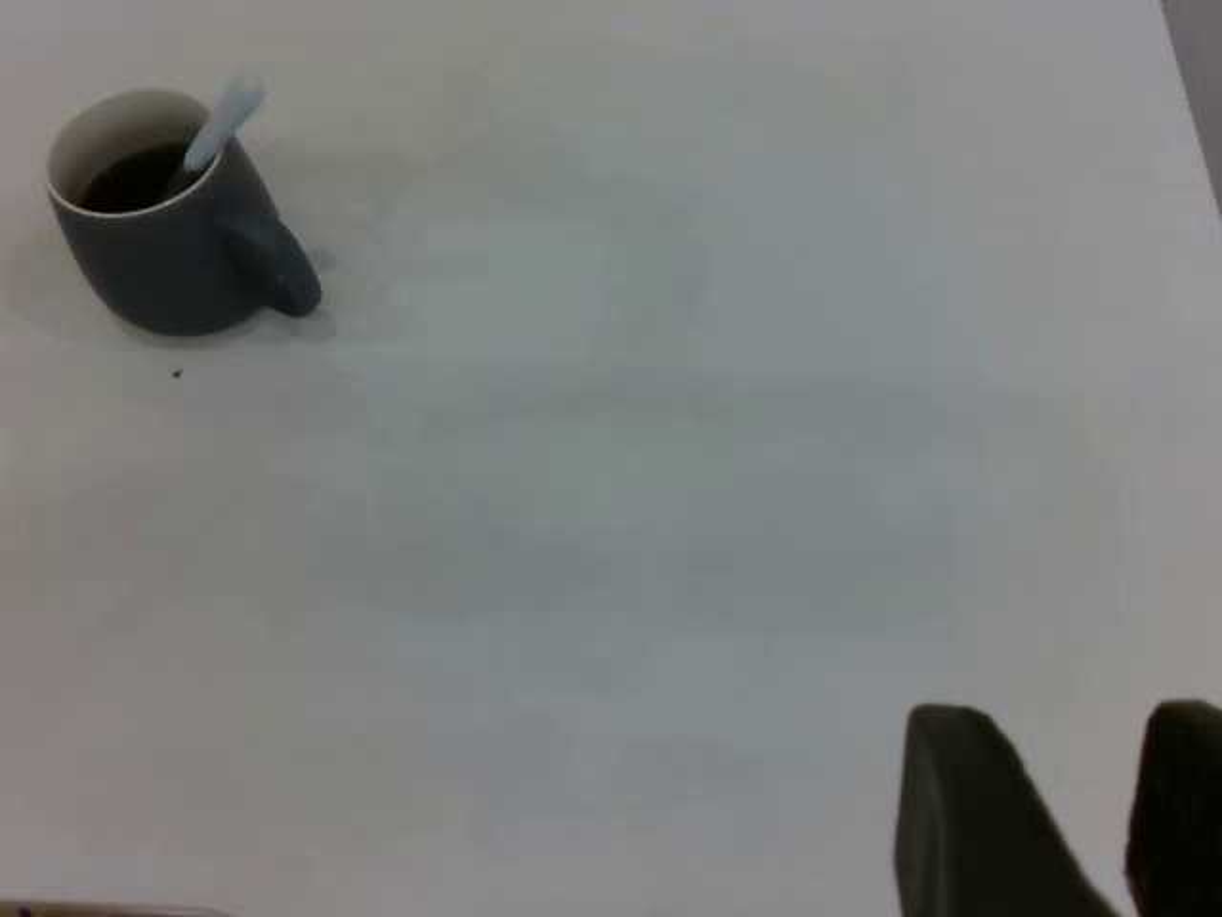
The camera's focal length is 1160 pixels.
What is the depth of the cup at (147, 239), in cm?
53.9
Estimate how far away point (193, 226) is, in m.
0.519
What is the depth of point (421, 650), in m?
0.498
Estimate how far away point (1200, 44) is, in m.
0.714
